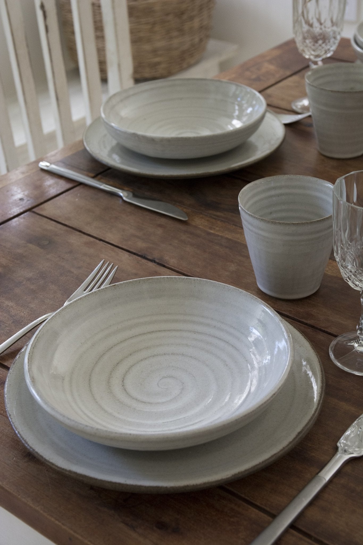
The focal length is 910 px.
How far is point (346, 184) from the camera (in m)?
0.868
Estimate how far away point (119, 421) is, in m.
0.766
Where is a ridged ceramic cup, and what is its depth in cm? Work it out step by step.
Position in the image: (288, 232)
Opposite edges: (285, 175), (291, 298)
Size in the image = √((291 − 285)² + (298 − 175)²) = 123 px
Physical size ≈ 12.3 cm
Depth = focal length × physical size ÷ size in the image = 910 × 12.3 ÷ 123 = 91.0 cm
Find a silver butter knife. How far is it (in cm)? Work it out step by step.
Position in the image: (116, 191)
Opposite edges: (40, 163), (186, 217)
Size in the image = √((186 − 40)² + (217 − 163)²) = 156 px
Physical size ≈ 18.7 cm
Depth = focal length × physical size ÷ size in the image = 910 × 18.7 ÷ 156 = 109.1 cm
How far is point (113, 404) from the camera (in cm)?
78.3
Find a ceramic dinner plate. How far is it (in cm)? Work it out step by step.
Position in the image: (174, 461)
Opposite edges: (31, 450), (314, 420)
Size in the image = √((314 − 31)² + (450 − 420)²) = 285 px
Physical size ≈ 23.4 cm
Depth = focal length × physical size ÷ size in the image = 910 × 23.4 ÷ 285 = 74.7 cm
